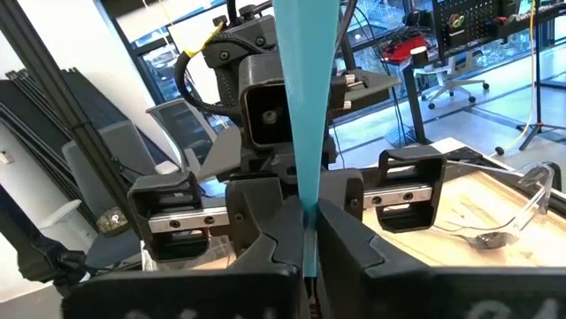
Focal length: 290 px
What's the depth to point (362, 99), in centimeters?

Around 96.0 cm

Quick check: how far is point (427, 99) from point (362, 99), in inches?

Around 111.6 in

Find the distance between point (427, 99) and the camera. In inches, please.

Around 132.9 in

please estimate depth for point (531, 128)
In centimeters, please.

Around 214.3 cm

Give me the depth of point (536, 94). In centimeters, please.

Around 205.3 cm

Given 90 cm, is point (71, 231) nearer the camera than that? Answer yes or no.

No

